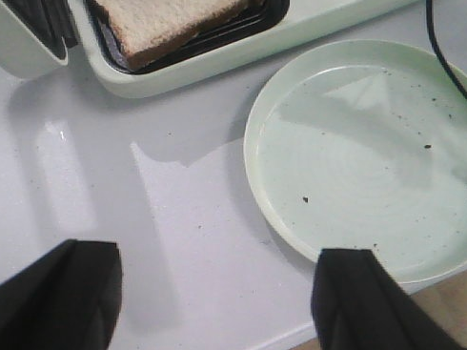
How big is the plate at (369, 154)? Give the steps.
True span ≈ 18.3 cm
Edge pixels: (288, 64), (458, 266)
Span in the image = √((458 − 288)² + (266 − 64)²) = 264 px
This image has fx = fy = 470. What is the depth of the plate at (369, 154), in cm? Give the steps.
Depth = focal length × true span / span in the image = 470 × 18.3 / 264 = 32.6 cm
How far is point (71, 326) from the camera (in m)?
0.084
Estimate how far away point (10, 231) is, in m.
0.340
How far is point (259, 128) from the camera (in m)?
0.352
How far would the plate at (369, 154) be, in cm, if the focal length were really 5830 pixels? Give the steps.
Depth = focal length × true span / span in the image = 5830 × 18.3 / 264 = 404.1 cm
